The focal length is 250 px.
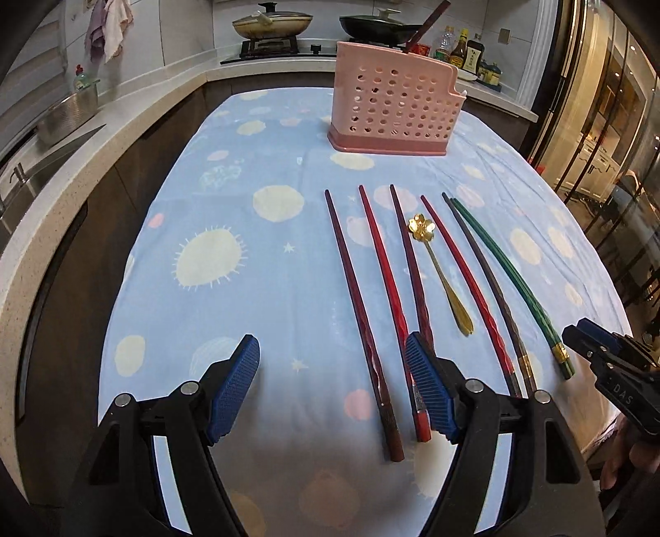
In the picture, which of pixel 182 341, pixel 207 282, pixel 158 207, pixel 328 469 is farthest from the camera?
pixel 158 207

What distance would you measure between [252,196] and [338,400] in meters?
0.202

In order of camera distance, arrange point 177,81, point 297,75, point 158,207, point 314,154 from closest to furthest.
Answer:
point 158,207 < point 314,154 < point 177,81 < point 297,75

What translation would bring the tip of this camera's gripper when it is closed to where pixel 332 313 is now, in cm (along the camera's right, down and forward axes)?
(0.2, -0.3, 4.5)

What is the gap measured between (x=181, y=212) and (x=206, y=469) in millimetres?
245

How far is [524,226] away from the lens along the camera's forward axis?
26.4 cm

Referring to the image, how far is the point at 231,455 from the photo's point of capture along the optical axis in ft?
0.371

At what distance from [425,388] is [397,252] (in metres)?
0.138

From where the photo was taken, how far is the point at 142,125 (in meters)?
0.319

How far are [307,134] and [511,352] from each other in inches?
14.46

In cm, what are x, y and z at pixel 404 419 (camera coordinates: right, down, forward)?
(4.7, 9.5, 13.5)

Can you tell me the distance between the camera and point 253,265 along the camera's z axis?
7.66 inches

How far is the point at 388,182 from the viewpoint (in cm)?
27.6

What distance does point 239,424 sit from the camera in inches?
4.95

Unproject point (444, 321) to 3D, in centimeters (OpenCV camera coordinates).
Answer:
(8.7, 4.0, 17.8)

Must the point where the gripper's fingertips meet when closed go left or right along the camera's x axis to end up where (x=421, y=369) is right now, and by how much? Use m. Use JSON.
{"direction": "right", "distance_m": 0.040}

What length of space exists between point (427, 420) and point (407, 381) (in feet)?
0.100

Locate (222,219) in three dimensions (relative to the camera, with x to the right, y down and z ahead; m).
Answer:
(-0.101, -0.046, 0.221)

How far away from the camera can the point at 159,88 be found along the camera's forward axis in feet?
1.460

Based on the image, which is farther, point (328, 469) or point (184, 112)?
point (184, 112)

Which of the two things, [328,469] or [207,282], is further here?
[207,282]

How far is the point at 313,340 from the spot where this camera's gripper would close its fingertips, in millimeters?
37

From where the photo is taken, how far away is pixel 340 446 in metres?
0.124

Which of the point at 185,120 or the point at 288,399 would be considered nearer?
the point at 288,399

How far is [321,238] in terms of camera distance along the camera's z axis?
0.707 feet

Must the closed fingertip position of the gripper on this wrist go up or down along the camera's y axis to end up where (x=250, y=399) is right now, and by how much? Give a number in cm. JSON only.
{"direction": "down", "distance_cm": 4.6}

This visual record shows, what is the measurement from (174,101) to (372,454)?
70.1 cm
